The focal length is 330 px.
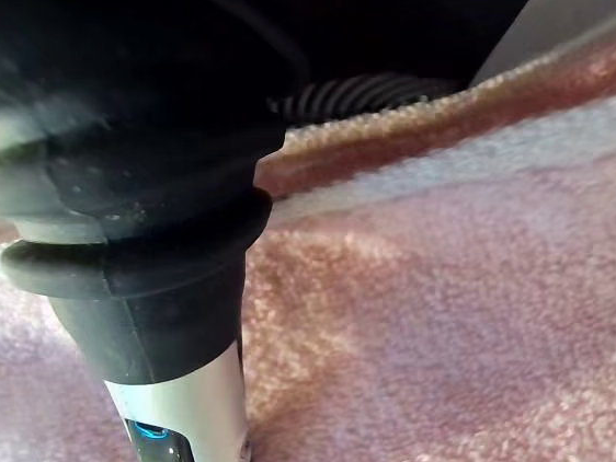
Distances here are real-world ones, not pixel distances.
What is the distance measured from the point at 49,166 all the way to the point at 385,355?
9.7 cm

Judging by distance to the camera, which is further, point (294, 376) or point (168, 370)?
point (294, 376)

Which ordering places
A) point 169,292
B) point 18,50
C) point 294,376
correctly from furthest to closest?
point 294,376, point 169,292, point 18,50

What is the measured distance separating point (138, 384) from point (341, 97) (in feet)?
0.237

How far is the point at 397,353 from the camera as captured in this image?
10.3 cm

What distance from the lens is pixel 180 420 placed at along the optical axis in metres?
0.072

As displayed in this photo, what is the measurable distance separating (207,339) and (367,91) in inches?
2.39

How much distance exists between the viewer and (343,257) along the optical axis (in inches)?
4.13

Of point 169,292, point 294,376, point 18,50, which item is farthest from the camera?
point 294,376

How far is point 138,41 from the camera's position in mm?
38

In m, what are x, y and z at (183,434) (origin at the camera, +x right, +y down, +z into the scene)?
(-0.029, 0.047, 0.074)

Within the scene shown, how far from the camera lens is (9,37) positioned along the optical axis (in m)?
0.032

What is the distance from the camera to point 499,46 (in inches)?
3.45

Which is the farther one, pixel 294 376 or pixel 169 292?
pixel 294 376

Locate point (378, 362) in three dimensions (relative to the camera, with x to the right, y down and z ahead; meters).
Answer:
(0.022, 0.042, 0.103)

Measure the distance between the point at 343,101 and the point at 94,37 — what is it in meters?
0.048

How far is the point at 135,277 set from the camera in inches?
2.06

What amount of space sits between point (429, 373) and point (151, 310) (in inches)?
3.29

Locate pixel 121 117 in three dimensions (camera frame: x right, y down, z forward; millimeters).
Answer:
(-23, -14, 40)

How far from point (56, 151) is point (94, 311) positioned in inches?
1.23

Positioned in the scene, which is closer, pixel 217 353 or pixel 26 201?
pixel 26 201

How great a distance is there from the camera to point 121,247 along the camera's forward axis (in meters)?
0.053

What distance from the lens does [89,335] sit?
6.1 centimetres
